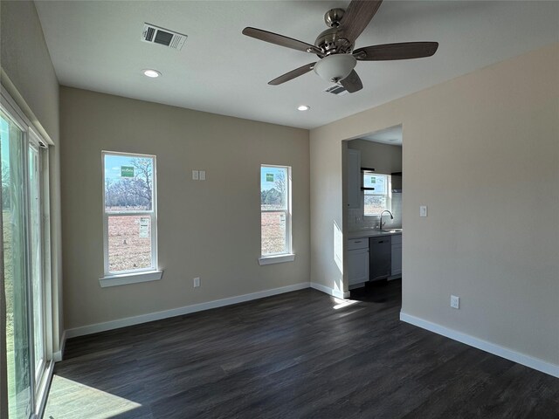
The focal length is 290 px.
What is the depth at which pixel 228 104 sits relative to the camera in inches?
143

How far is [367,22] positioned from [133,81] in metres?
2.41

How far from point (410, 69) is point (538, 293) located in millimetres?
2281

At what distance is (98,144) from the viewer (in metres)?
3.26

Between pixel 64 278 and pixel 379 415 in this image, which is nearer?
pixel 379 415

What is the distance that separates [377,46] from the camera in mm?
1855

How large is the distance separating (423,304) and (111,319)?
361 centimetres

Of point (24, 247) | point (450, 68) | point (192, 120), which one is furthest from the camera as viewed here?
point (192, 120)

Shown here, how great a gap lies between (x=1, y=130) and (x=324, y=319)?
11.2 ft

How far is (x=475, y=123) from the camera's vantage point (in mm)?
2846

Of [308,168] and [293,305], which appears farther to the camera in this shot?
[308,168]

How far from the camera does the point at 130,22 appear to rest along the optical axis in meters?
2.02

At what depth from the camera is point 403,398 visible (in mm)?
2133

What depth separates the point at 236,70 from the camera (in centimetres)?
273

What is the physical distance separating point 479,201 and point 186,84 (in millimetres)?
3192

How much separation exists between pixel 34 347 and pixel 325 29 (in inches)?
123

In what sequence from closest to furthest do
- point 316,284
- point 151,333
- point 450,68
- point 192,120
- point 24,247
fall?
point 24,247 → point 450,68 → point 151,333 → point 192,120 → point 316,284

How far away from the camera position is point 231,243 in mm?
4164

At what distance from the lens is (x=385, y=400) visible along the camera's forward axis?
2115 millimetres

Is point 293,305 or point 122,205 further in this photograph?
point 293,305

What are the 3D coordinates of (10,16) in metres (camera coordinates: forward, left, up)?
(1.36, 1.27, 0.91)

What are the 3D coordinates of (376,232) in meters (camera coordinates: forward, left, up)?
(5.34, -1.78, -0.43)

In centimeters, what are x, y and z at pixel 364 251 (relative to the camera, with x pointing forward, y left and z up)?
(485, -143, -71)
